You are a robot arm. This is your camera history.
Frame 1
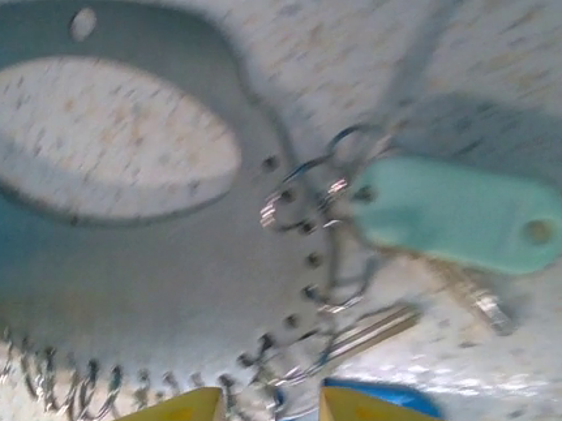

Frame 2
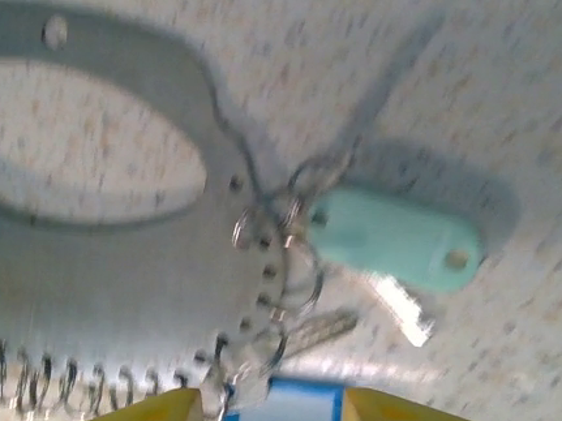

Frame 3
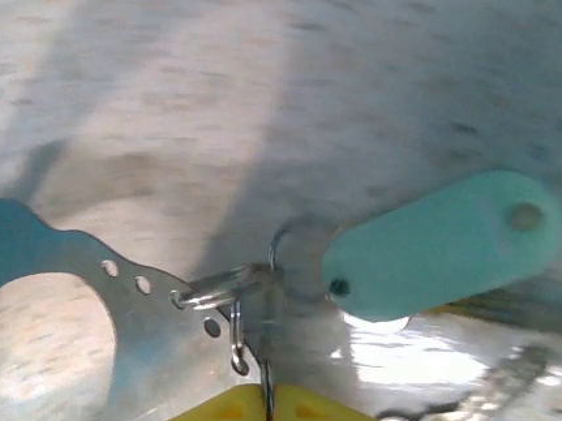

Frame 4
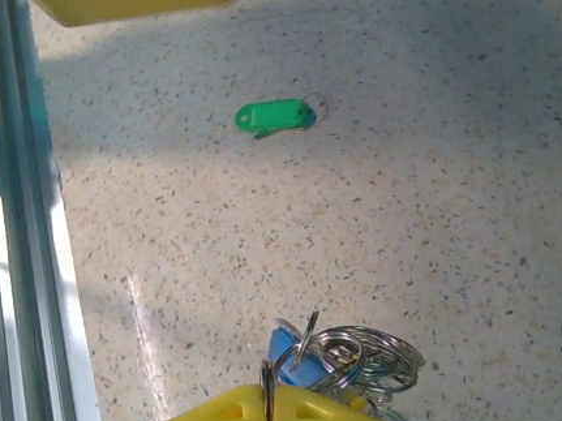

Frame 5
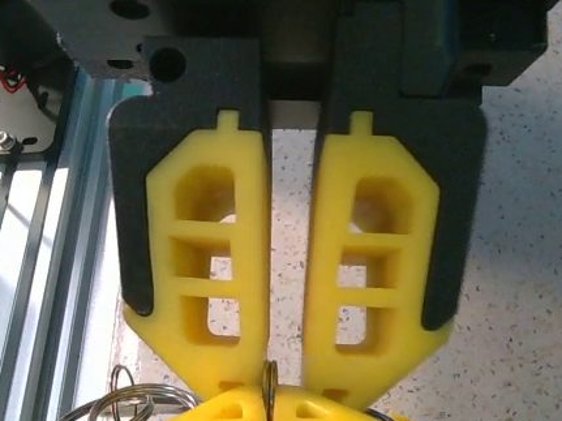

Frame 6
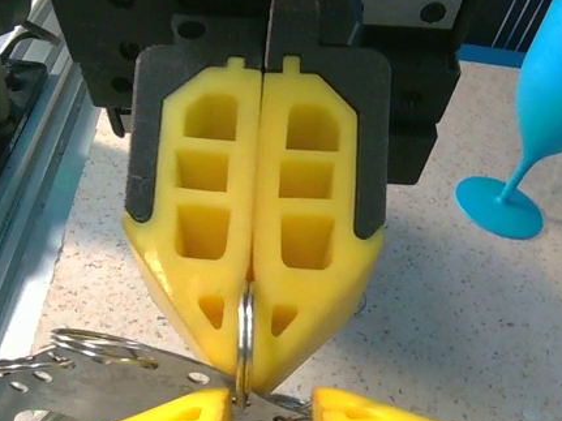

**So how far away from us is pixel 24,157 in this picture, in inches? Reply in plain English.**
Relative to the camera, pixel 24,157 sits at a depth of 14.7 inches.

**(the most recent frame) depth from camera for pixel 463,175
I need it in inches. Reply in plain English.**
The picture puts pixel 463,175 at a depth of 18.1 inches.

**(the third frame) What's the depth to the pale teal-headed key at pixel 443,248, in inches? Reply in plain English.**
Relative to the camera, the pale teal-headed key at pixel 443,248 sits at a depth of 4.0 inches.

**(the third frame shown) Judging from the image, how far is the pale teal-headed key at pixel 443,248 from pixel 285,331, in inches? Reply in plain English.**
The distance separating the pale teal-headed key at pixel 443,248 and pixel 285,331 is roughly 1.8 inches.

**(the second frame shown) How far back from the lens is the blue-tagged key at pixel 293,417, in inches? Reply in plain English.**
The estimated depth of the blue-tagged key at pixel 293,417 from the camera is 6.4 inches.

